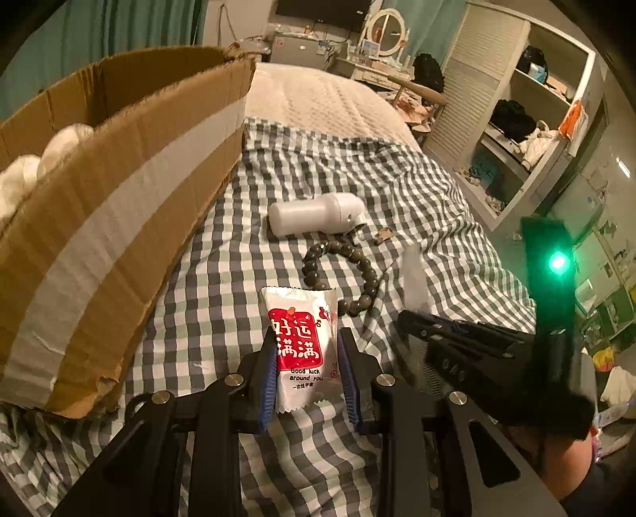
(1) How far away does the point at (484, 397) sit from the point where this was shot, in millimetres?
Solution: About 84 mm
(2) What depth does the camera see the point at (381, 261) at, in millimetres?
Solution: About 255 mm
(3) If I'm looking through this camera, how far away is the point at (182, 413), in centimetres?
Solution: About 6.2 cm
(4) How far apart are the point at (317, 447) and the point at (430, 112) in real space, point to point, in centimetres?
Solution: About 192.2 cm
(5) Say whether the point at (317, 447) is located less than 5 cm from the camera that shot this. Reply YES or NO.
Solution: NO
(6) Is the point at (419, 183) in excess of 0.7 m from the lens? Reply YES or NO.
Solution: NO
